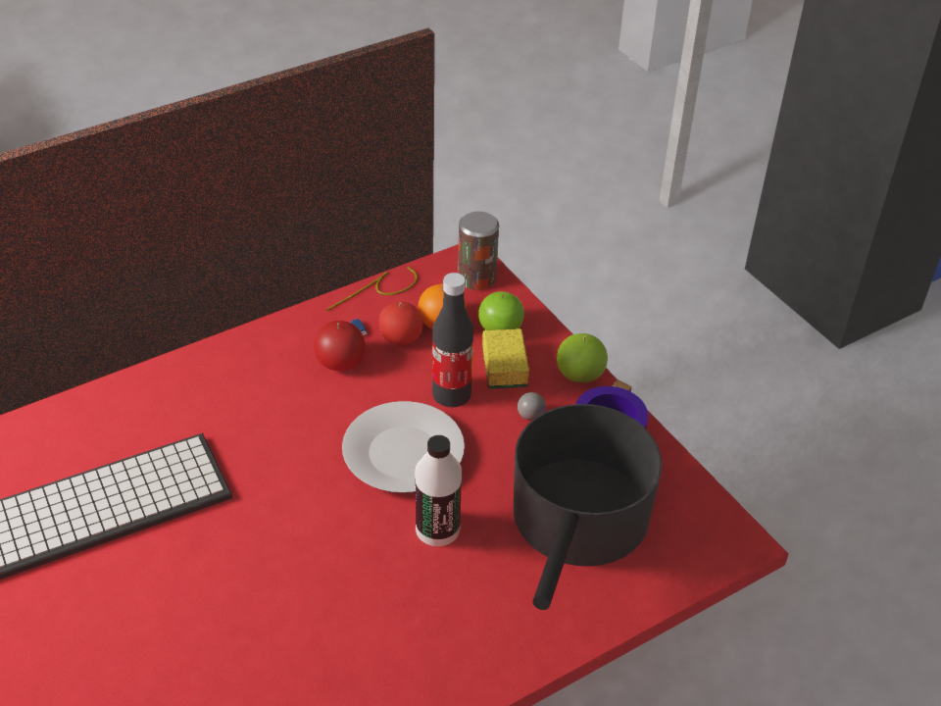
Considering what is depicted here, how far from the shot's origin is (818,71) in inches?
113.52

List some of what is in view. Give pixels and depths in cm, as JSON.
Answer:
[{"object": "can", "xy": [478, 249], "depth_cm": 211.6}, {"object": "bottle", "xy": [452, 346], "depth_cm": 189.6}]

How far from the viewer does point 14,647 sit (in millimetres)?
1660

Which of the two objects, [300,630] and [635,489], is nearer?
[300,630]

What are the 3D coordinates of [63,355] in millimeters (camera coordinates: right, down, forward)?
(-679, 4, 2166)

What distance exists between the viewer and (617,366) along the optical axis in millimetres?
3108

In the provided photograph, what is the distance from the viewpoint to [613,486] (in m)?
1.873

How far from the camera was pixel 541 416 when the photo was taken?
5.966ft

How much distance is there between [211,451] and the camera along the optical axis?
1891 mm

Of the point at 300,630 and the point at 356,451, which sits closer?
the point at 300,630

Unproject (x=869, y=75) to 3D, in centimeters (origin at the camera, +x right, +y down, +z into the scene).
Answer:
(84.7, -59.0, 275.7)

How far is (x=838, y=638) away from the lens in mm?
2567

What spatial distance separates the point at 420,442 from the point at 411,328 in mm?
207

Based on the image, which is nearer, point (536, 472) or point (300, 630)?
point (300, 630)

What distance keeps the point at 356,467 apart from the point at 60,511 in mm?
414

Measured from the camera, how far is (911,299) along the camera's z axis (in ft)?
10.532

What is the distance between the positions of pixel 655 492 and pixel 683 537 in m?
0.108

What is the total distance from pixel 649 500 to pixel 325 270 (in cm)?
88.6
